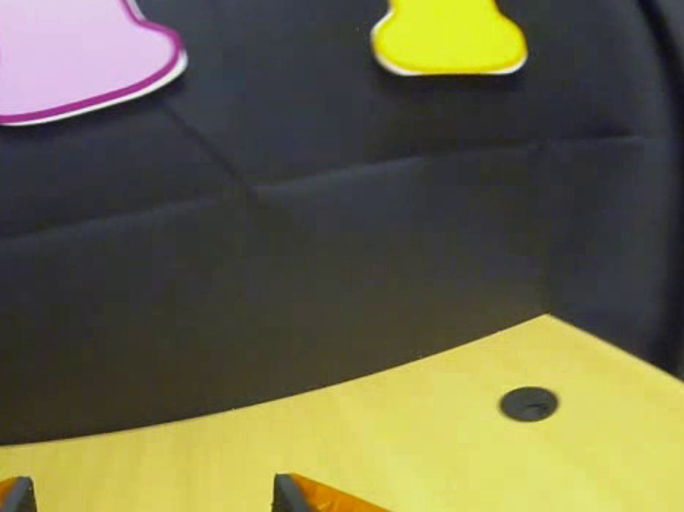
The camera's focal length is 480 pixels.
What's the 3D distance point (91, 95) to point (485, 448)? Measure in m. 0.397
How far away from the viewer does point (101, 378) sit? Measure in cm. 35.3
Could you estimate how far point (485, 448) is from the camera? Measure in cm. 31.1
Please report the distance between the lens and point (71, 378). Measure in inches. 13.5
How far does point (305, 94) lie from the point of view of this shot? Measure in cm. 33.9
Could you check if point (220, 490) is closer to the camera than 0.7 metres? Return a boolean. True
